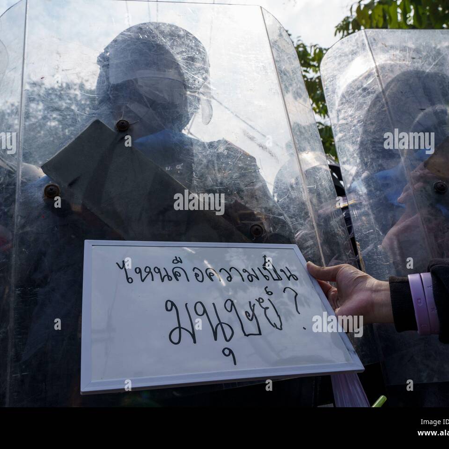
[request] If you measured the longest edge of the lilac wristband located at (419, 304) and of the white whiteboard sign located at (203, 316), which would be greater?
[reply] The white whiteboard sign is larger.
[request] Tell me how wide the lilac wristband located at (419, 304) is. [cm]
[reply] Maybe 1.7 centimetres.
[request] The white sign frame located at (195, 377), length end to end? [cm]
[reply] around 32.8 centimetres
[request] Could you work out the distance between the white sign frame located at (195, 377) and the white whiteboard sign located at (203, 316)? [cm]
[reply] ~8.6 centimetres
